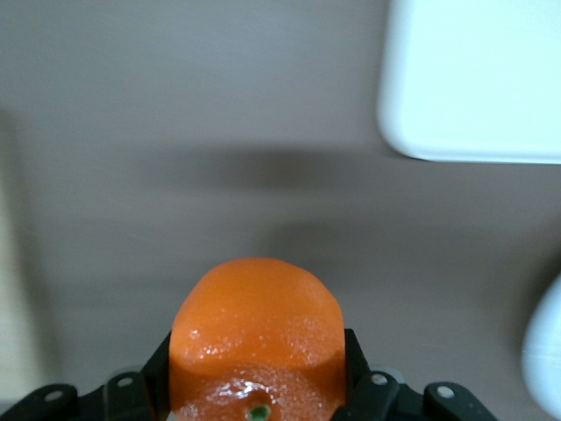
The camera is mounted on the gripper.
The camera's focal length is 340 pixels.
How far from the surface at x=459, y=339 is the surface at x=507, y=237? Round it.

0.10 m

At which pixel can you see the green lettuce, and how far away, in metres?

not in this picture

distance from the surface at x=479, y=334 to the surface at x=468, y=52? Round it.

0.24 m

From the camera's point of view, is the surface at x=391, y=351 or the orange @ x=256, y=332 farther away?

the surface at x=391, y=351

